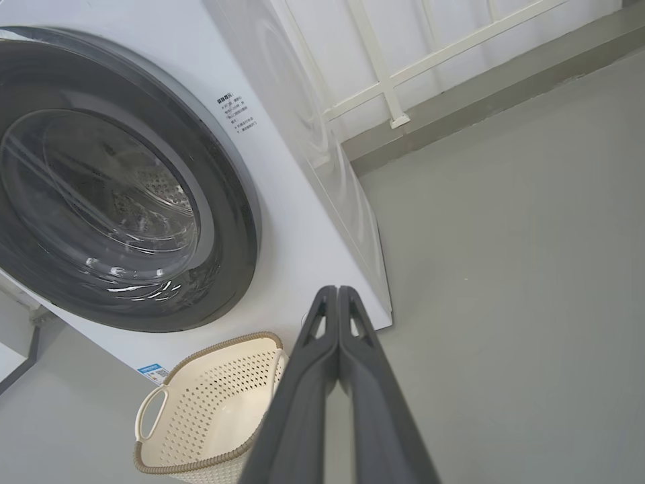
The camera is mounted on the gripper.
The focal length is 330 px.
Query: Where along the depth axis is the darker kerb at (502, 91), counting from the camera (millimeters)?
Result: It's about 968 millimeters away.
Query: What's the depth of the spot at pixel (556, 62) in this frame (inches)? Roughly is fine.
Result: Its depth is about 36 inches.
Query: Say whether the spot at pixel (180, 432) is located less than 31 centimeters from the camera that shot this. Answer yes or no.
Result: No
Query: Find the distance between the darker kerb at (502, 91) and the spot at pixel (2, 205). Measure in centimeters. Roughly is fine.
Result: About 119 centimeters apart.
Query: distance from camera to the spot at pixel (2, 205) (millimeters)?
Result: Approximately 482 millimeters.
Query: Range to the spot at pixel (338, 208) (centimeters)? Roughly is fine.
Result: It's roughly 52 centimeters from the lens.
